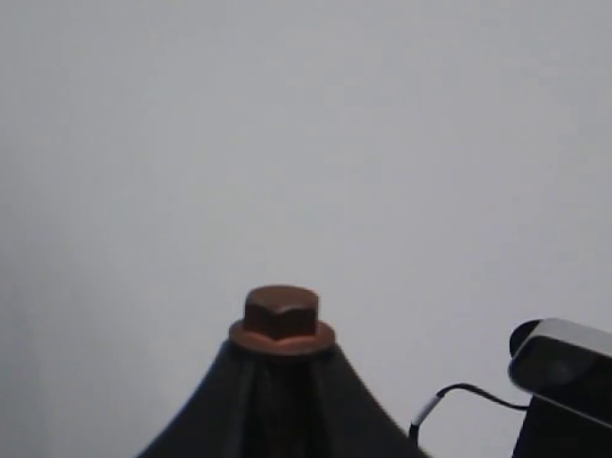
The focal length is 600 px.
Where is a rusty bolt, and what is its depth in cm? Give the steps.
Location: (282, 320)
Endpoints: (244, 312), (317, 312)
Size in pixels = 317 - 244 = 73 px
Actual size ~ 1.4 cm
Distance = focal length * actual size / size in pixels = 600 * 1.4 / 73 = 11.5 cm
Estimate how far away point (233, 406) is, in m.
0.089
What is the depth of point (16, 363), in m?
0.835
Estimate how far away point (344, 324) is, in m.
0.687
